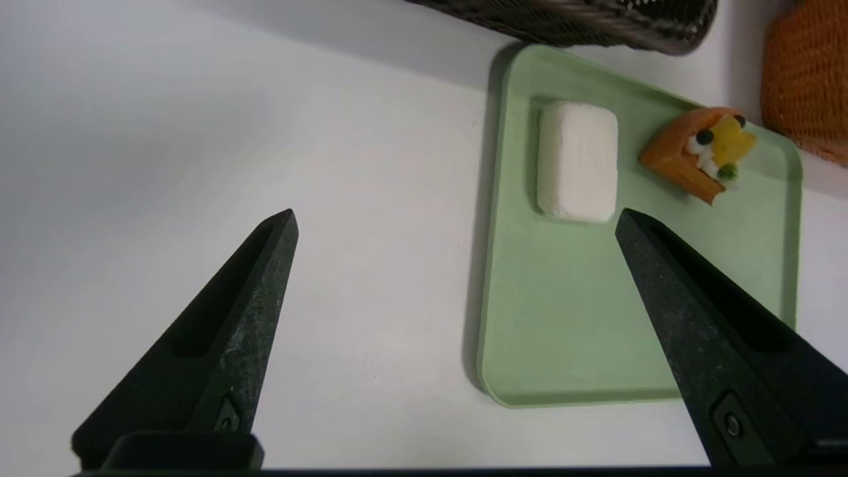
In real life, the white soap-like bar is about 8.6 cm long.
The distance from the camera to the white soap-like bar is 30.7 cm.
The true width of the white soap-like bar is 6.1 cm.
